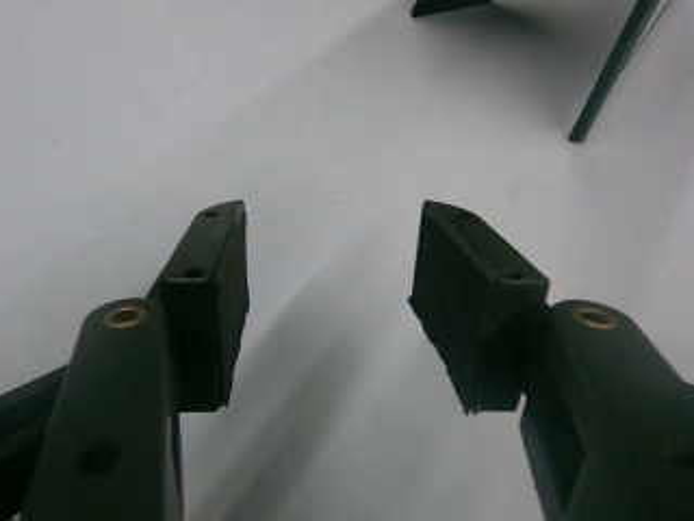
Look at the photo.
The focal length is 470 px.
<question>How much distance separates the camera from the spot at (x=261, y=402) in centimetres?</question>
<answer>11.3</answer>
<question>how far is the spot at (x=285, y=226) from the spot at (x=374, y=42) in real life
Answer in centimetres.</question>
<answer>10.1</answer>
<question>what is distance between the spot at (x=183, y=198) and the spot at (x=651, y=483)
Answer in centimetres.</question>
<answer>12.5</answer>
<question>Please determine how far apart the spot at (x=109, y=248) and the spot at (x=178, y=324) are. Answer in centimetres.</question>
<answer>6.5</answer>
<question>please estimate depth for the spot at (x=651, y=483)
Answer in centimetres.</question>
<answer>4.7</answer>
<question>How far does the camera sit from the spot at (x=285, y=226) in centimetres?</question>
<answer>14.0</answer>
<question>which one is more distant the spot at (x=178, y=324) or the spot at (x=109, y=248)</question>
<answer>spot at (x=109, y=248)</answer>
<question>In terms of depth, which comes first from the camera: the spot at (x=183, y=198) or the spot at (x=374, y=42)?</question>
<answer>spot at (x=183, y=198)</answer>
